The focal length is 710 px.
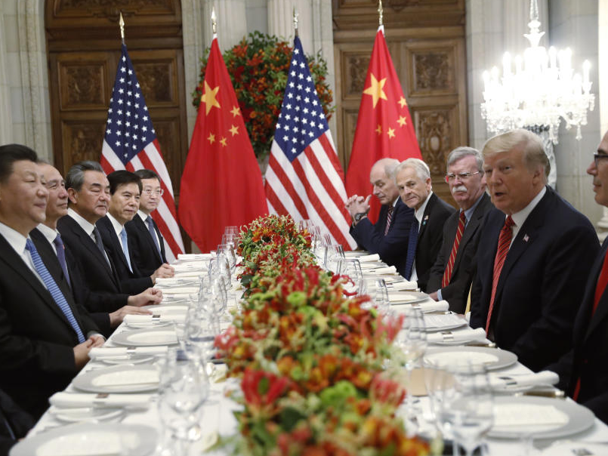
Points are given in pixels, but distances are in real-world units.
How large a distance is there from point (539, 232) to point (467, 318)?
3.18 ft

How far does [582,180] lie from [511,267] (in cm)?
497

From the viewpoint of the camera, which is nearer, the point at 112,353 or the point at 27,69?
the point at 112,353

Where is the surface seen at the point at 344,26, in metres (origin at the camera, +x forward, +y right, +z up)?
(8.31, 0.47, 2.35)

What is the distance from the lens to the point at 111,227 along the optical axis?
5004mm

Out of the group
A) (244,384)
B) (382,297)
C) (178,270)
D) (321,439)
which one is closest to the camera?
(321,439)

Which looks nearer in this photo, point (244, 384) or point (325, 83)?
point (244, 384)

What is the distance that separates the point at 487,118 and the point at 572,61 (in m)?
1.32

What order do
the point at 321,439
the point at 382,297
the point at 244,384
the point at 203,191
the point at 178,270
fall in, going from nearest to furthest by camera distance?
the point at 321,439
the point at 244,384
the point at 382,297
the point at 178,270
the point at 203,191

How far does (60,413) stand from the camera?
1.94m

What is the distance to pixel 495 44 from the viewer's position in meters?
8.20

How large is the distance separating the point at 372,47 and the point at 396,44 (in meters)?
0.31

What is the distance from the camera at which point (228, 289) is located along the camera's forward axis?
11.0ft

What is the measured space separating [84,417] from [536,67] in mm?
5780

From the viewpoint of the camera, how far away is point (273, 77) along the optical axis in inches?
291

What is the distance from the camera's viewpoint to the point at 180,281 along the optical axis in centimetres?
455

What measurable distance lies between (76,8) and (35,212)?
19.8 feet

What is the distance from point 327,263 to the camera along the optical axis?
3726 millimetres

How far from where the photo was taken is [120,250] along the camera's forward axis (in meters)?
5.08

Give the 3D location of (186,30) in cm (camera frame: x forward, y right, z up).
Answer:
(811, -135, 226)

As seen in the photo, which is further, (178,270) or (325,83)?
(325,83)

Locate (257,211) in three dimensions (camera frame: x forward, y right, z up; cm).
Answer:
(730, -47, 17)

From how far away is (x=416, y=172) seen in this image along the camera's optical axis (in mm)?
5139
